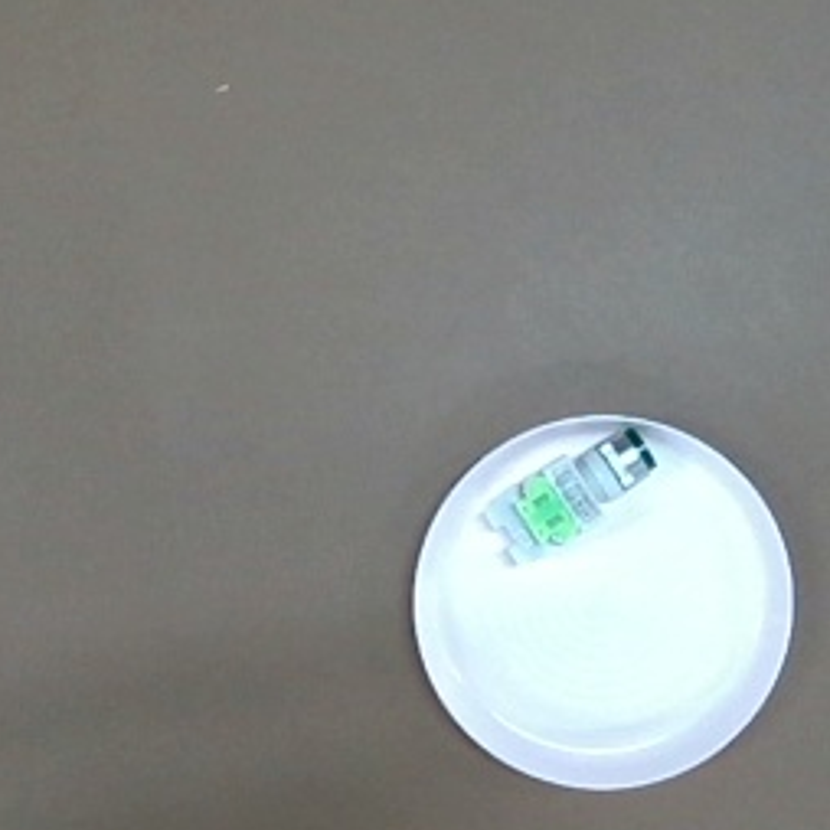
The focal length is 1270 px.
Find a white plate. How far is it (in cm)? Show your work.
Pixel: (599, 664)
Edge pixels: (416, 602), (792, 602)
Span in pixels = 792 - 416 = 376 px
Real span ~ 18.4 cm
Distance = focal length * real span / span in pixels = 1270 * 18.4 / 376 = 62.1 cm
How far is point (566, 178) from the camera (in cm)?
62.5
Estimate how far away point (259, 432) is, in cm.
64.2
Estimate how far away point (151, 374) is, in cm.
64.4
